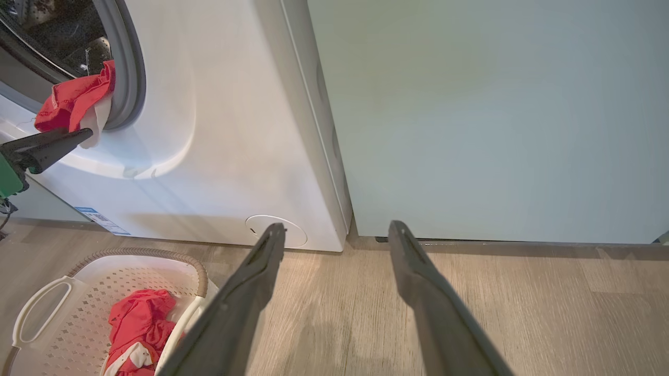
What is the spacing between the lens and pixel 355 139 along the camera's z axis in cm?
26.8

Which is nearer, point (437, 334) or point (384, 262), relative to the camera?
point (437, 334)

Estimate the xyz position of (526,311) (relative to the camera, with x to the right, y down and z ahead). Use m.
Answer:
(0.291, 0.183, 0.376)

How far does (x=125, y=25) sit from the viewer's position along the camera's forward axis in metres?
0.228

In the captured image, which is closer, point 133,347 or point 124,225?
point 133,347

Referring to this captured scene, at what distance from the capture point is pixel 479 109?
221mm

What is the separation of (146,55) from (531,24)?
336 mm

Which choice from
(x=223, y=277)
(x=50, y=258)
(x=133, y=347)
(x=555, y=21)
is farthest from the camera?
(x=50, y=258)

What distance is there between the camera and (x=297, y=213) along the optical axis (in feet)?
1.283

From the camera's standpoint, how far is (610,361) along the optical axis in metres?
0.313

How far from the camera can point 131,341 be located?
1.351 ft

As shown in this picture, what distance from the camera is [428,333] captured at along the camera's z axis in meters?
0.064

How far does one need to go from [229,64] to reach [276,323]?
1.310 ft

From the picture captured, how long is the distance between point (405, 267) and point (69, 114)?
0.437m

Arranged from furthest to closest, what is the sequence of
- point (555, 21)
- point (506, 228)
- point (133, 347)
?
point (133, 347) → point (506, 228) → point (555, 21)

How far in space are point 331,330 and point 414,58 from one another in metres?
0.396

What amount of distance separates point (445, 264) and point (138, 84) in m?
0.515

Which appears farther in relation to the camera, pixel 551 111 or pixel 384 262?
pixel 384 262

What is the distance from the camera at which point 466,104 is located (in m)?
0.220

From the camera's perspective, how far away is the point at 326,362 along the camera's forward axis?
0.378 meters

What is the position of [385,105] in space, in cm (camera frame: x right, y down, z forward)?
(4.8, -7.8, 23.3)

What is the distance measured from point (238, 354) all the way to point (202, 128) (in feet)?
0.924

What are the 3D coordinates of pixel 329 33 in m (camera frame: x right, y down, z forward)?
(-0.004, -0.121, 0.193)
